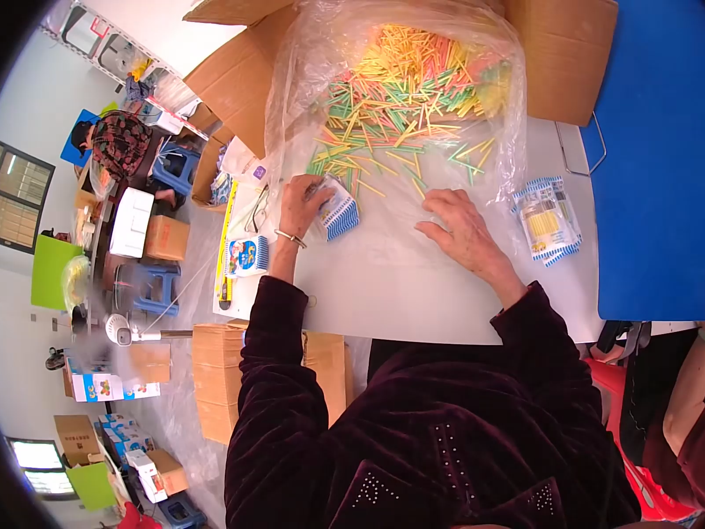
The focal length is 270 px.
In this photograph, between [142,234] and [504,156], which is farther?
[142,234]

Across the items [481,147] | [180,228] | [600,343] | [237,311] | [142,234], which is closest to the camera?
[600,343]

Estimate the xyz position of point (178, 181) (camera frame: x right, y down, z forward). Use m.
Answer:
(-1.355, -0.625, 1.700)

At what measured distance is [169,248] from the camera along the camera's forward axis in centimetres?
158.3

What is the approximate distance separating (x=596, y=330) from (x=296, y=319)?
47.6cm

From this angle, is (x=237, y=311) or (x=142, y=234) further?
(x=142, y=234)

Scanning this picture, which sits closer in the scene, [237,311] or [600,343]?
[600,343]

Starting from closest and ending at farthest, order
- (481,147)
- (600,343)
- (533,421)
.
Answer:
(533,421), (600,343), (481,147)

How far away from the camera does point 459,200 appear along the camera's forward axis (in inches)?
12.61

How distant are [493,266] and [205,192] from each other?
1.251m

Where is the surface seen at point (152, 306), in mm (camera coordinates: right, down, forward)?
(-1651, 343, 1754)

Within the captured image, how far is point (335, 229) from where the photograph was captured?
451 millimetres

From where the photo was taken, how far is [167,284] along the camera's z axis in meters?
1.573

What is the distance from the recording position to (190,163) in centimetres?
172.6

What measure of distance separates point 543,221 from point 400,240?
0.222 meters

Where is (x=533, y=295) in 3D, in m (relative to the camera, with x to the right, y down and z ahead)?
(0.225, 0.040, 0.283)

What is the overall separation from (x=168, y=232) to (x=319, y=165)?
5.273 feet

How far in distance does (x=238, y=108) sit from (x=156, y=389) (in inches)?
93.08

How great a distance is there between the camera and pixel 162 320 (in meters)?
1.763

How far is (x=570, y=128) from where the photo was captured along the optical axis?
0.327 metres

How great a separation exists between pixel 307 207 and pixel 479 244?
0.263m

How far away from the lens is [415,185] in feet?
1.389

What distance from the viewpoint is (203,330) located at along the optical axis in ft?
2.339
